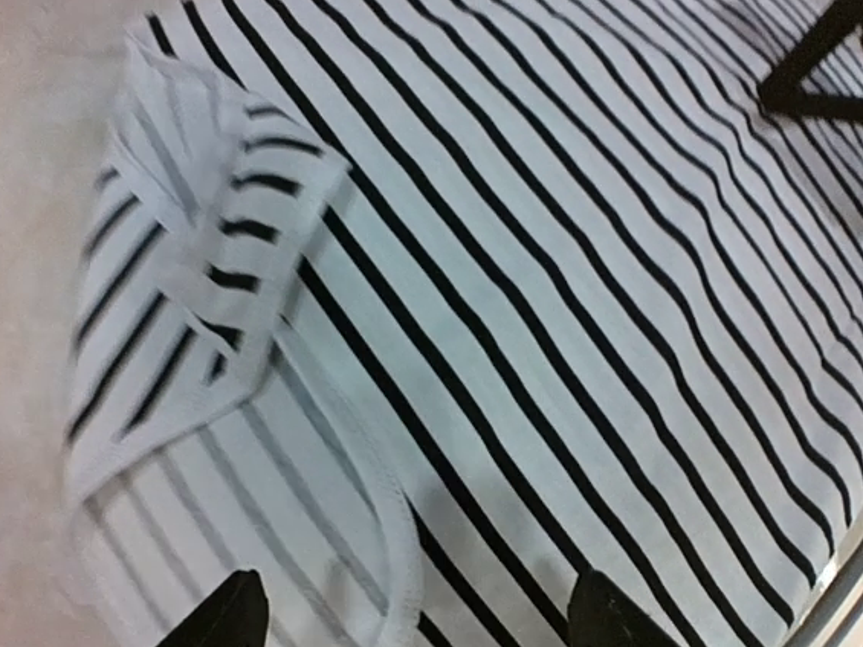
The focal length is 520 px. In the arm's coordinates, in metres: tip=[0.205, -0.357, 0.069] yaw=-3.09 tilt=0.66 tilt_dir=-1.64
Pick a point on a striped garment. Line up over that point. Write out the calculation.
Striped garment: pixel (584, 325)
Going straight down, the gripper lands at: (397, 541)
Gap right in the image ≈ 0.068 m
Gap up in the image ≈ 0.076 m
Image right, in the arm's axes = (cos(yaw), sin(yaw)) = (cos(-3.09), sin(-3.09)) = (-0.999, -0.052)
Image up, in the arm's axes = (-sin(yaw), cos(yaw)) = (0.052, -0.999)
Move = gap right · image right + gap up · image up = 0.068 · (-0.999, -0.052) + 0.076 · (0.052, -0.999) = (-0.064, -0.079) m
Goal = tip + move = (0.205, -0.357) + (-0.064, -0.079) = (0.141, -0.436) m
Length of the move = √((-0.064)² + (-0.079)²) = 0.102 m
Lined up before the move (within 0.02 m)? 0.102 ≥ 0.02, so no
